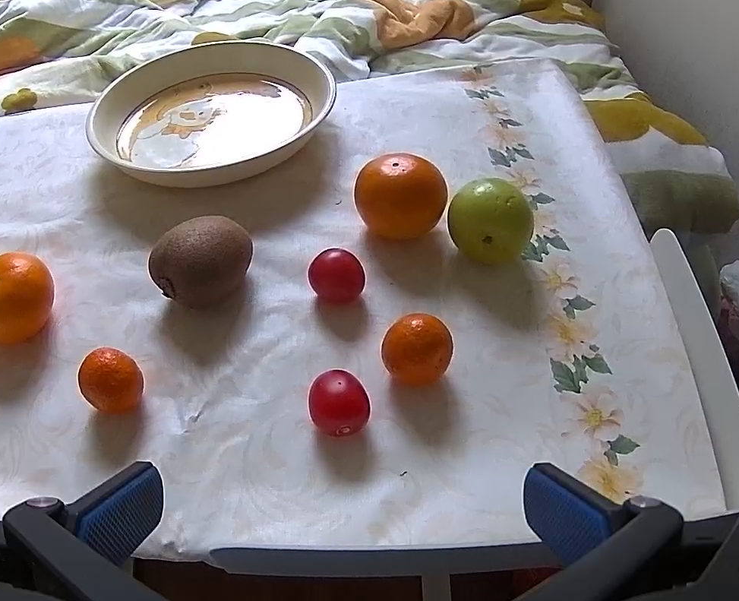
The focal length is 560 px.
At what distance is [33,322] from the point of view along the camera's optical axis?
288 mm

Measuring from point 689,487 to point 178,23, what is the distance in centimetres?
98.2

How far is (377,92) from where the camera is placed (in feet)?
1.562

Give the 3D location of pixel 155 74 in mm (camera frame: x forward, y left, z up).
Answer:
(452, 187, 204)

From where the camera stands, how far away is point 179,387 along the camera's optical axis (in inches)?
11.37

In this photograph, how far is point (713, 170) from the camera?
592mm

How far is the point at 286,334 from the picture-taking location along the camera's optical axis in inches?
12.34

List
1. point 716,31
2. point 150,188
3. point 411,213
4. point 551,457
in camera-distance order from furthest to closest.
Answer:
point 716,31 > point 150,188 > point 411,213 > point 551,457

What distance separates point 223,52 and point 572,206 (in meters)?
0.329

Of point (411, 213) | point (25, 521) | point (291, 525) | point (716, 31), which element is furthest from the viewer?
point (716, 31)

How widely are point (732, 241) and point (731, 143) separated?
17.5cm

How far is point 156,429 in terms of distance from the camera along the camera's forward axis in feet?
0.892

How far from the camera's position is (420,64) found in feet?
2.914

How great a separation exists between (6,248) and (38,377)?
0.125 m

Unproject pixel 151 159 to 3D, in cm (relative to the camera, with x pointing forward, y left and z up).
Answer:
(40.0, 16.4, 10.9)

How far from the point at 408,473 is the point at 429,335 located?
6.9cm

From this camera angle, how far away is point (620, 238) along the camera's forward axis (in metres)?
0.365

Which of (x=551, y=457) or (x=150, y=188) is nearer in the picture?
(x=551, y=457)

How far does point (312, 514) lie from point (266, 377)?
0.079 metres

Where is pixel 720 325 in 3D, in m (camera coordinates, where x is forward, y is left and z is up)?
(0.734, -0.528, -0.030)

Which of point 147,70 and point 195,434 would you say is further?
point 147,70

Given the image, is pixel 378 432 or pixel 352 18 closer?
pixel 378 432

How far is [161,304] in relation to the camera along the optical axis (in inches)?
12.72
